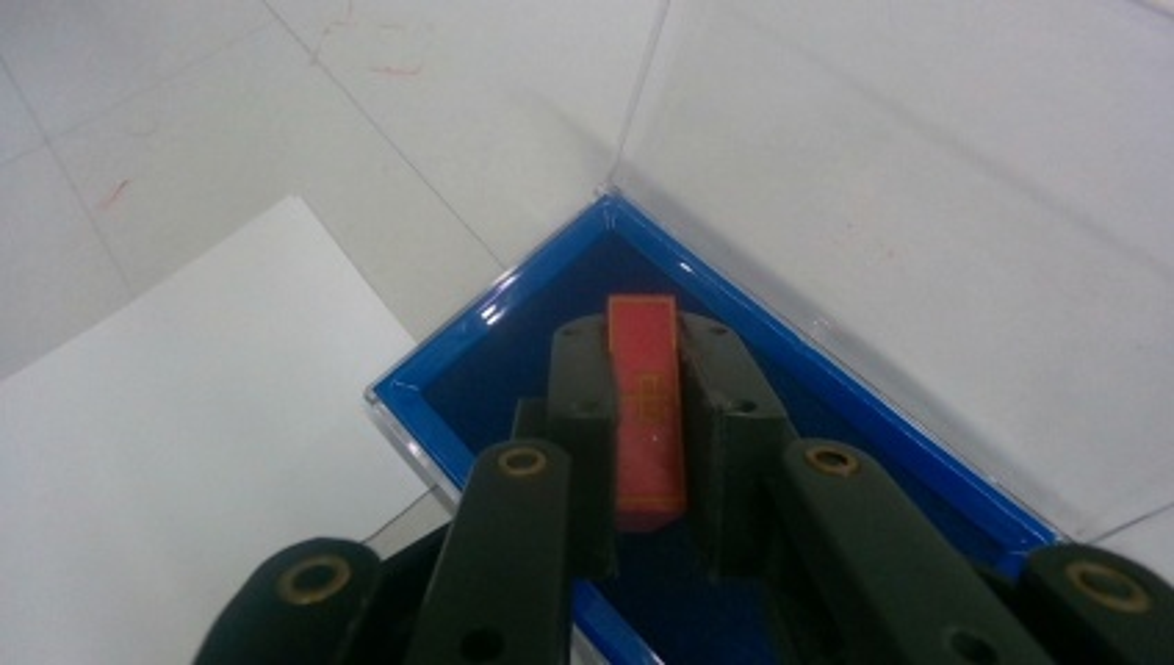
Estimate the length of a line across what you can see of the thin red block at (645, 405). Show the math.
Physical span ≈ 3.7 cm
Edges: (642, 294), (650, 526)
Span in the image = √((650 − 642)² + (526 − 294)²) = 232 px
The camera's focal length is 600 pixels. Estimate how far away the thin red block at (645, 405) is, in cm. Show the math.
Distance = focal length × physical span / span in the image = 600 × 3.7 / 232 = 9.6 cm
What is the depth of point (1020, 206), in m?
0.176
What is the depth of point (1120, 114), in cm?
18.7
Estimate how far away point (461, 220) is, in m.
0.186
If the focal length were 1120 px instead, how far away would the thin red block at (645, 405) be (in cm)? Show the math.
Distance = focal length × physical span / span in the image = 1120 × 3.7 / 232 = 17.9 cm
